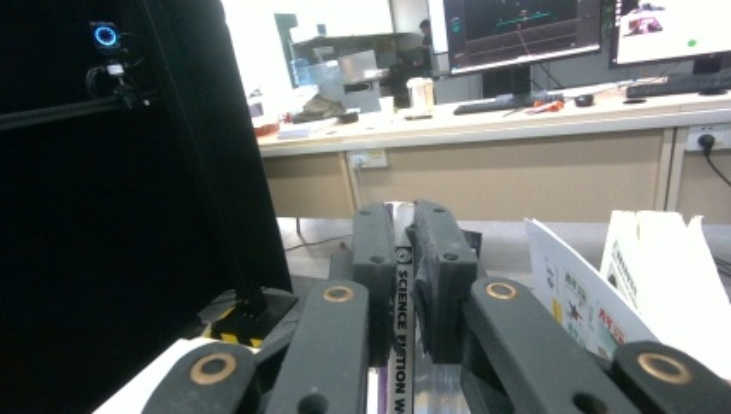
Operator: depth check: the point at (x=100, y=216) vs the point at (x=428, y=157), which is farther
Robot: The point at (x=428, y=157).
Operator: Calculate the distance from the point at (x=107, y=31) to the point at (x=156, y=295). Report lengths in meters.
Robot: Roughly 0.94 metres.
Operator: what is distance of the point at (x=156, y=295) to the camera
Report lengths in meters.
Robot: Roughly 1.45 metres.
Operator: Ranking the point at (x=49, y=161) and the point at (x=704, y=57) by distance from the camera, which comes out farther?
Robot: The point at (x=704, y=57).
